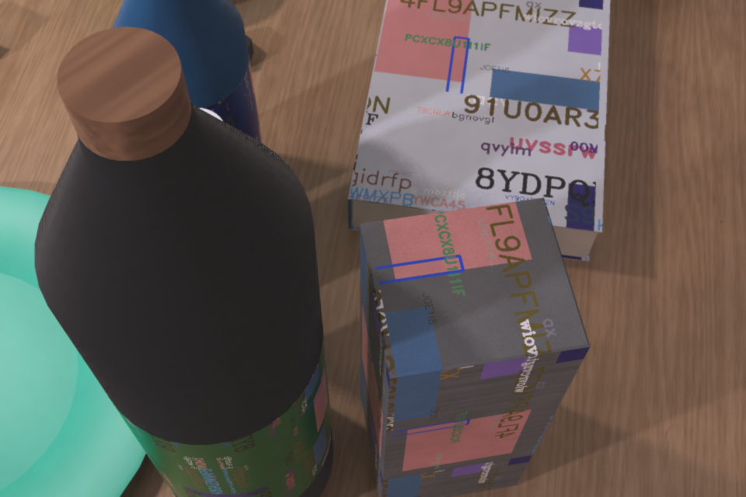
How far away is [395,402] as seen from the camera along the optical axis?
1.141 feet

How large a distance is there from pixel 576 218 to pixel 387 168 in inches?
4.44

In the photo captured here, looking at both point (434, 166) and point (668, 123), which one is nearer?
point (434, 166)

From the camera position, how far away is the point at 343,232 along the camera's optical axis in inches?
22.32

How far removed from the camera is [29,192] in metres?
0.56

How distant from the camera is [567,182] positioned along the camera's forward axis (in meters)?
0.54

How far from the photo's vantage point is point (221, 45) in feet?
1.47

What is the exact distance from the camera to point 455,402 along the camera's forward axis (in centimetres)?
36.0

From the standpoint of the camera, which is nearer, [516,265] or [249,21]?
[516,265]

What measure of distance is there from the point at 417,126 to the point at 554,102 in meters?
0.09

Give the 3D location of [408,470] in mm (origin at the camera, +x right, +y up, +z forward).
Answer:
(16, -102, 431)

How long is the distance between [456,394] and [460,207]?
0.657ft

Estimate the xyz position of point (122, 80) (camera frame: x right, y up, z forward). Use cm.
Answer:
(-6.1, 4.1, 22.7)

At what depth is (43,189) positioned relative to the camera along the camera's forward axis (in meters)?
0.58

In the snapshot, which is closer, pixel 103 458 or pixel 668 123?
pixel 103 458

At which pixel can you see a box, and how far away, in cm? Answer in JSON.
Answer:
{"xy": [463, 345], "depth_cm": 33.1}

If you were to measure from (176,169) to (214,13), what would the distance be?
0.721 feet

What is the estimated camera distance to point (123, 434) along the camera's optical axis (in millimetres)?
491
